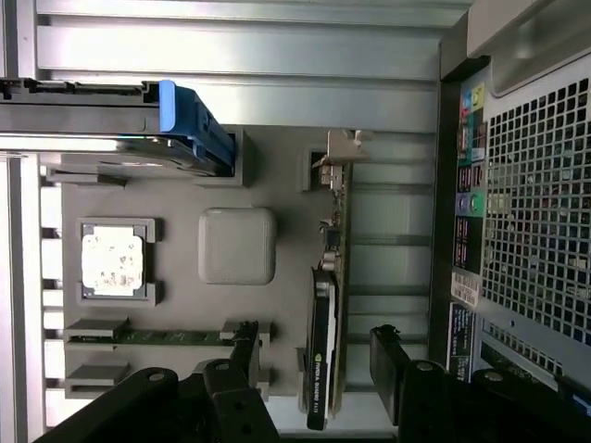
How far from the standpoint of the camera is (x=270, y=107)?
0.276 metres

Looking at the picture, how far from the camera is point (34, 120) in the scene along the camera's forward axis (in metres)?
0.124

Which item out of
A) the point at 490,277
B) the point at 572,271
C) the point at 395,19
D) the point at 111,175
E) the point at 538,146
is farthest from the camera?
the point at 395,19

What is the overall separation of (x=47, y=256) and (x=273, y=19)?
0.822ft

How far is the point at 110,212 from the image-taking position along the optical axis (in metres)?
0.272

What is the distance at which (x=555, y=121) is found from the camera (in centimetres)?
16.9

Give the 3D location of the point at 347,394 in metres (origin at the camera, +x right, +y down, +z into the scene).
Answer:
(0.042, 0.139, 0.289)

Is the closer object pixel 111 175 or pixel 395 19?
pixel 111 175

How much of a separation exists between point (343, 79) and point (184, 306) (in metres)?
0.210

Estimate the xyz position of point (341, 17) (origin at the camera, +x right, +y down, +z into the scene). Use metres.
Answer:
(0.034, -0.153, 0.273)

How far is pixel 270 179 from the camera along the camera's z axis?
275mm

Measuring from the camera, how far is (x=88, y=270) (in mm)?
258

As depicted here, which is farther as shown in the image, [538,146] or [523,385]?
[538,146]

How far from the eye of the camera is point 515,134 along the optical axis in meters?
0.200

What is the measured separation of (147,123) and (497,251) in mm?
199

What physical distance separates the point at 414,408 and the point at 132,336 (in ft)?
0.761

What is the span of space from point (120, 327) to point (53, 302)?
0.211 ft

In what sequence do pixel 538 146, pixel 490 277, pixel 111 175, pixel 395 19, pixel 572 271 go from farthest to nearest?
pixel 395 19 > pixel 111 175 > pixel 490 277 > pixel 538 146 > pixel 572 271

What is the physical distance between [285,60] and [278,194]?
0.101 m

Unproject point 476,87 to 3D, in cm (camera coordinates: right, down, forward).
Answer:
(12.0, -8.8, 24.0)

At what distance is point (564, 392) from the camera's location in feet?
0.519

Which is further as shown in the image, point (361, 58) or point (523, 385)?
point (361, 58)

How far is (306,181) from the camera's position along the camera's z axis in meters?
0.238
